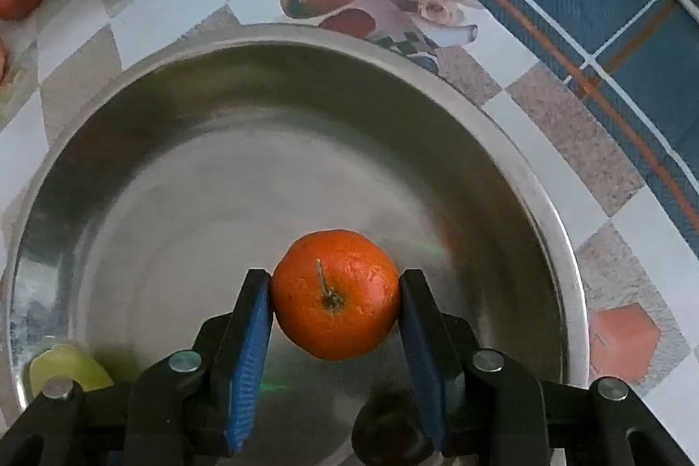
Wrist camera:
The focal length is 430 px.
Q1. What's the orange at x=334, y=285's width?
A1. 3.5 centimetres

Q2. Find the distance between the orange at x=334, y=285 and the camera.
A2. 10.6 centimetres

